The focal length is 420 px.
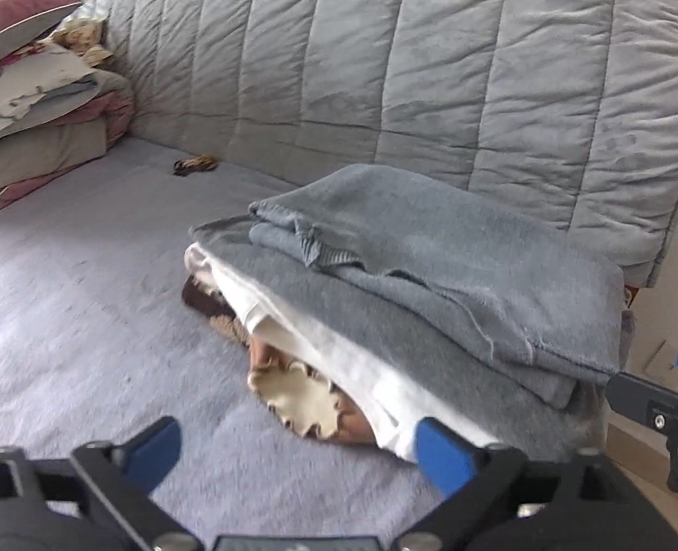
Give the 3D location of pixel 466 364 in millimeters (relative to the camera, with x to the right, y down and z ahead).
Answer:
(81, 54, 252)

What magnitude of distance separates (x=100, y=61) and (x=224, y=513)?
1054 mm

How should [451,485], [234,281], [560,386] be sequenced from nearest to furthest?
[451,485] < [560,386] < [234,281]

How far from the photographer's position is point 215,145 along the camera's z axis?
2.487 ft

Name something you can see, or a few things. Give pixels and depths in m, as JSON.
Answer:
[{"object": "folded grey sweater", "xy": [442, 276], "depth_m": 0.311}, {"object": "bed", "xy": [22, 332], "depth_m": 0.390}, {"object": "quilted grey headboard", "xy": [414, 69], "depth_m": 0.506}, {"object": "white garment", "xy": [302, 338], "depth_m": 0.311}]

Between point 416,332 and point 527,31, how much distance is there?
1.340 ft

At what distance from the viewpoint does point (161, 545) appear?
50 millimetres

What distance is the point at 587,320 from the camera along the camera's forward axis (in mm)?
253

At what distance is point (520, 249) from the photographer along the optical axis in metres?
0.331

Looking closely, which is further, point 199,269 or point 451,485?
point 199,269

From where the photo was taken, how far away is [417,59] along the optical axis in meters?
0.499

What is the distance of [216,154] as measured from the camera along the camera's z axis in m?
0.761

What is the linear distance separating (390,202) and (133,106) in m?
0.776

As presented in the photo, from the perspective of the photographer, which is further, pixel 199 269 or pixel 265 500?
pixel 199 269

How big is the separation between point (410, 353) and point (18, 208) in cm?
79.0

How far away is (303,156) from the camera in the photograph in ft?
2.145

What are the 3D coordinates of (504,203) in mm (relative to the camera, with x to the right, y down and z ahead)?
(209, -93, 493)

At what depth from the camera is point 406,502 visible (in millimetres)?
274
